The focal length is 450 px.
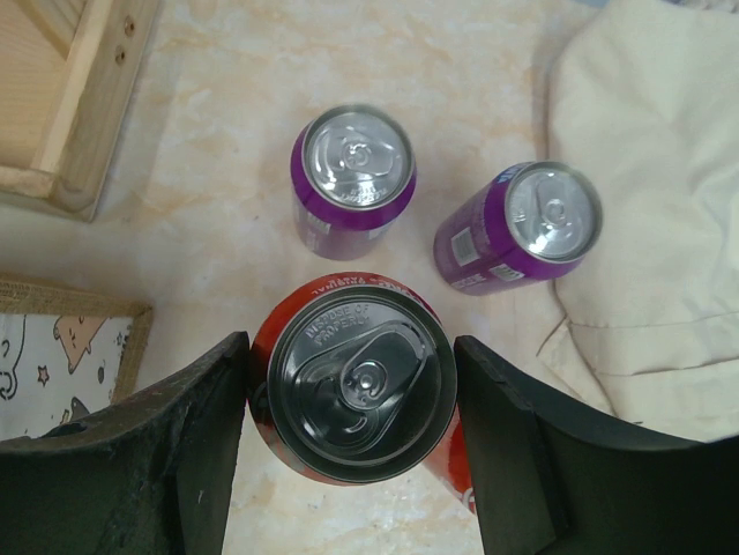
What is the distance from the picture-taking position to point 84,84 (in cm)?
26.2

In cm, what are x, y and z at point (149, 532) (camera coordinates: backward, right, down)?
(-7.5, -3.7, 4.2)

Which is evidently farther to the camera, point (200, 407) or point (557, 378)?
point (557, 378)

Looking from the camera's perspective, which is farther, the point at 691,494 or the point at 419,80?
the point at 419,80

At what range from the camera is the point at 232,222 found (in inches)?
12.43

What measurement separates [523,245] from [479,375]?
127mm

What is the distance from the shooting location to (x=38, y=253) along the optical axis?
0.295 m

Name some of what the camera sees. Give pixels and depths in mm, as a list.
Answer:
- rumpled cream cloth (658,174): 315 mm
- red aluminium drink can (352,387): 121 mm

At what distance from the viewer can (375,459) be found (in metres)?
0.122

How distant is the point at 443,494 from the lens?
0.312m

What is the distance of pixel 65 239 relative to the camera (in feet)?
0.979

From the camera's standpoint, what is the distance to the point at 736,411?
1.021 ft

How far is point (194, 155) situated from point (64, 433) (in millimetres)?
279

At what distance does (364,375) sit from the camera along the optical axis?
0.122 metres

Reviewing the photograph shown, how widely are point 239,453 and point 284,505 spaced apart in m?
0.045

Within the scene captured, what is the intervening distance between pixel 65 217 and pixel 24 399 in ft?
0.545

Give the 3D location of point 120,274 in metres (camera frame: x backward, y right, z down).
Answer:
(-0.301, -0.166, -0.004)

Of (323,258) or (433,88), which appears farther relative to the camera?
(433,88)
